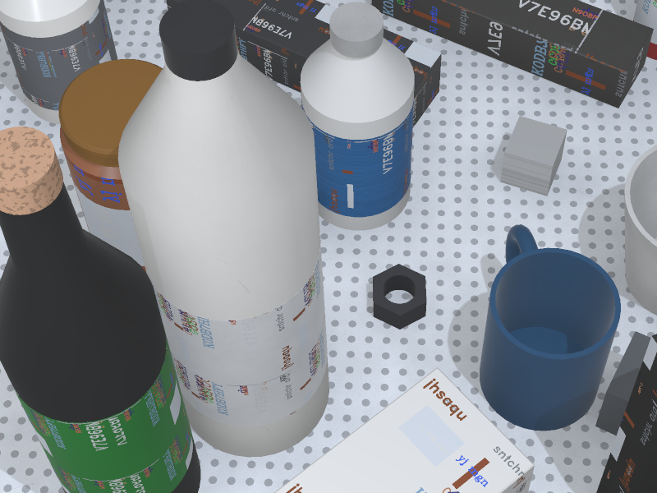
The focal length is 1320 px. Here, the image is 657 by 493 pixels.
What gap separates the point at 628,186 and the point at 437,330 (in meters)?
0.144

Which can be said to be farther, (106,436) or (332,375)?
(332,375)

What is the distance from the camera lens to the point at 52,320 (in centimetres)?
55.7

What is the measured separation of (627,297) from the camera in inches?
31.89

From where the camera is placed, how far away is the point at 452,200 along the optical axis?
2.801 ft

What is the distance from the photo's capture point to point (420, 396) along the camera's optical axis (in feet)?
2.290

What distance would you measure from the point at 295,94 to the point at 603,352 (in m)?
0.310

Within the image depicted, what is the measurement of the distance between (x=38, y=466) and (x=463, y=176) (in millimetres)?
326

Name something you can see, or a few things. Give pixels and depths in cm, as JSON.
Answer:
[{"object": "bottle", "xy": [85, 339], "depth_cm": 56.6}]

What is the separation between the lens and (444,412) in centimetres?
69.3

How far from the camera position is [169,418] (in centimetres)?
65.5

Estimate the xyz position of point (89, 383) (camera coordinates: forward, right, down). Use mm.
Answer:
(578, -105, 60)

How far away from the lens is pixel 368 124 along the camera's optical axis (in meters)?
0.754

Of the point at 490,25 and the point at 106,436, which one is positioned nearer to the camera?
the point at 106,436

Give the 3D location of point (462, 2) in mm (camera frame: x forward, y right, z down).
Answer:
(900, 92, -167)

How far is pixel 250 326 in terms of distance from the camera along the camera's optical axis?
2.086 ft

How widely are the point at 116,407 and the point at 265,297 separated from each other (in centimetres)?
8.6

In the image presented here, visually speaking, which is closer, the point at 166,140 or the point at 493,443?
the point at 166,140
